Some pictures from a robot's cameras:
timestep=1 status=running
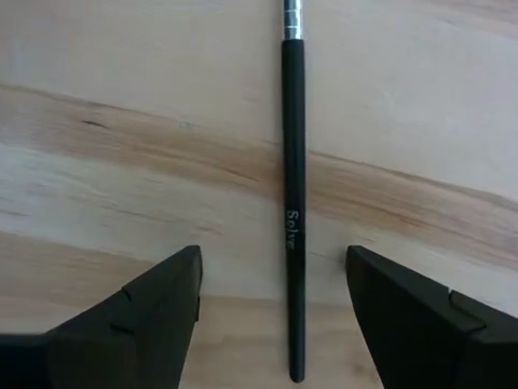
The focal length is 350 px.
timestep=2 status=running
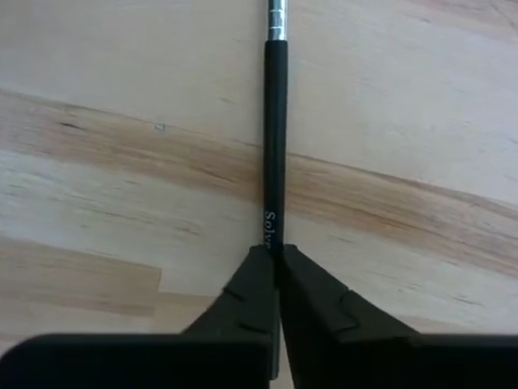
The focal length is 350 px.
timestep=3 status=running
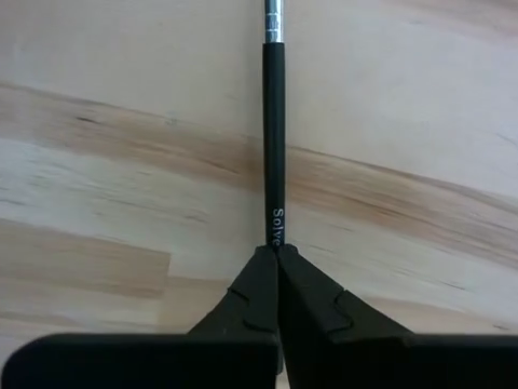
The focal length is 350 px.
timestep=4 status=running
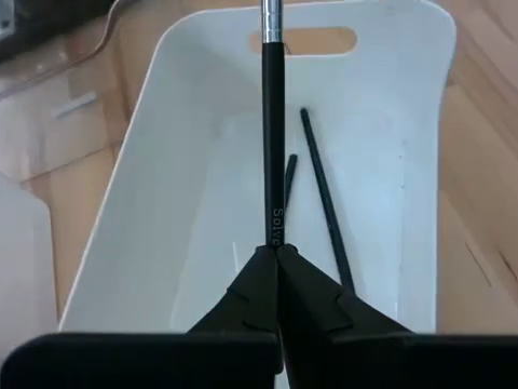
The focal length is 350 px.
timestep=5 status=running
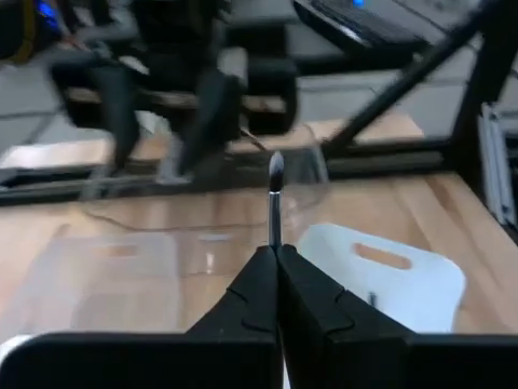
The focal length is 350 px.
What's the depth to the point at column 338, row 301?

Approximately 7.1 cm.

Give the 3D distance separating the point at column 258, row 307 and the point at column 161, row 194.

Approximately 48.3 cm.

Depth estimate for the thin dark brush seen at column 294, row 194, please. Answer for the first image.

Approximately 10.7 cm.

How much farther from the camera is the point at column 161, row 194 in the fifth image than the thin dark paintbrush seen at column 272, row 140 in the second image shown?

42.4 cm.

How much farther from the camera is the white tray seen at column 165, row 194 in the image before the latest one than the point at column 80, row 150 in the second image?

9.1 cm.

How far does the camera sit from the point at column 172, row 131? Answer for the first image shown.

Approximately 10.4 cm.

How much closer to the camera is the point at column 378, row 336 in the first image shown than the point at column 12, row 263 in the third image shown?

3.6 cm.

